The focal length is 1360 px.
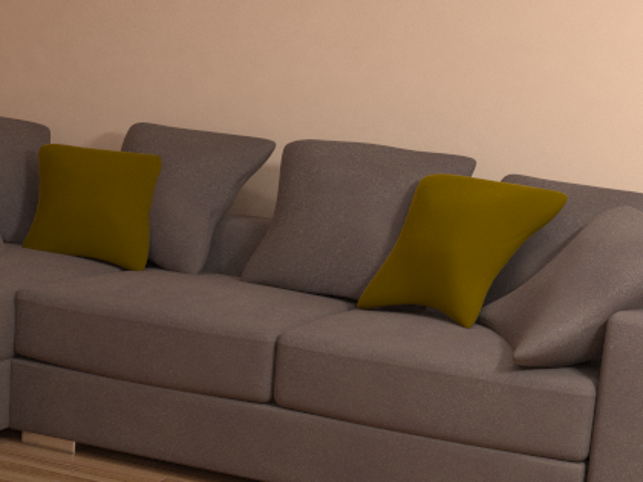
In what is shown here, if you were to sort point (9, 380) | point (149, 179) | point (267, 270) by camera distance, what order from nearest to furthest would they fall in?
point (9, 380) < point (267, 270) < point (149, 179)

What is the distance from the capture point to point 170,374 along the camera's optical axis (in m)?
4.44

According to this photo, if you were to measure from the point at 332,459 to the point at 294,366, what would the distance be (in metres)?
0.32

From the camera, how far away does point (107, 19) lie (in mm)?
6109

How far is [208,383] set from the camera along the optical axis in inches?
173

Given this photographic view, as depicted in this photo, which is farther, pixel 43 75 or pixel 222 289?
pixel 43 75

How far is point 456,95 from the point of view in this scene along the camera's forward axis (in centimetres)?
549

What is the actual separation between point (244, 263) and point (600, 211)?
1507 mm

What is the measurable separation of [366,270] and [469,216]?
1.69 feet

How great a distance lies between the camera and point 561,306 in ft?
13.1

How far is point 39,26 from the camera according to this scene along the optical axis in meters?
6.25

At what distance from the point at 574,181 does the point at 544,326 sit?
1499mm

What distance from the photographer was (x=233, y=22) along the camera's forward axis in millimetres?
5861

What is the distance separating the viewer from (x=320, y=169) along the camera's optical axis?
510 centimetres

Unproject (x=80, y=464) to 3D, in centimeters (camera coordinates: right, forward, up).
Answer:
(-82, 455, -76)

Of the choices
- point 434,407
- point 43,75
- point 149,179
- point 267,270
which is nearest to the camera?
point 434,407

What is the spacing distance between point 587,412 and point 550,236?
35.1 inches

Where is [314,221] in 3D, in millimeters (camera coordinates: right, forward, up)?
(-25, 5007, 71)

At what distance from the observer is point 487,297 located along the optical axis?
4.77 meters

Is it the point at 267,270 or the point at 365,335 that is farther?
the point at 267,270

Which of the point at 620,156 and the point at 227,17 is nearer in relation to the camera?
the point at 620,156

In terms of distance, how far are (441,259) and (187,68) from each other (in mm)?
1923

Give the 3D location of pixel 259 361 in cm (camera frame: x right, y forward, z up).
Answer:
(-20, 431, -39)
